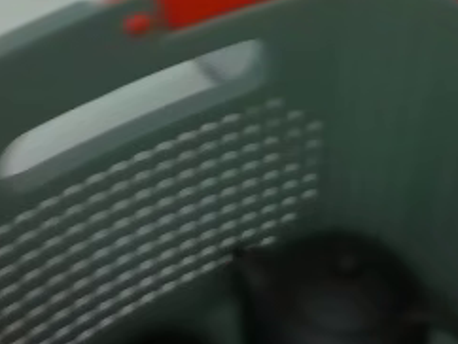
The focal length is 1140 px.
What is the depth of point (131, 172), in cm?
44.6
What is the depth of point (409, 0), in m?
0.453
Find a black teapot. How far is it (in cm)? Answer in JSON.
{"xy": [341, 320], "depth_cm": 48.1}
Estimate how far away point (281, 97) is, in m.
0.474
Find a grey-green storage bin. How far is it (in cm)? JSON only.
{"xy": [438, 103], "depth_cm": 47.4}
